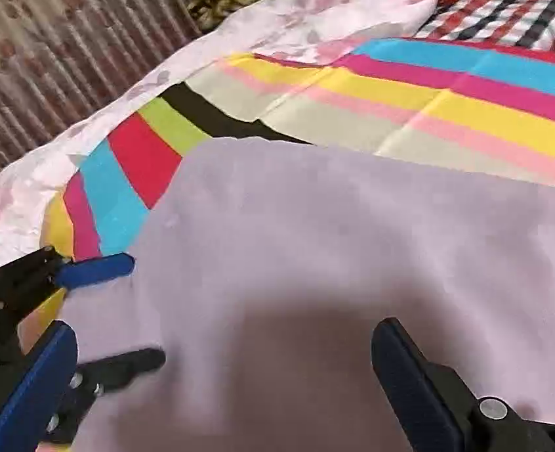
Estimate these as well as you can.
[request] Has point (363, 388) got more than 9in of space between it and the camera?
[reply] no
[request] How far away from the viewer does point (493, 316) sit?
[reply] 13.7cm from the camera.
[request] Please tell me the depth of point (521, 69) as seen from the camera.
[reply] Roughly 32.9cm from the viewpoint.
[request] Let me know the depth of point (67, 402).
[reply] Point (67, 402) sits about 17.7cm away.
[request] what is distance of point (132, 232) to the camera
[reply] About 38.9cm from the camera.
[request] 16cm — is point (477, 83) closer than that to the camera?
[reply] no
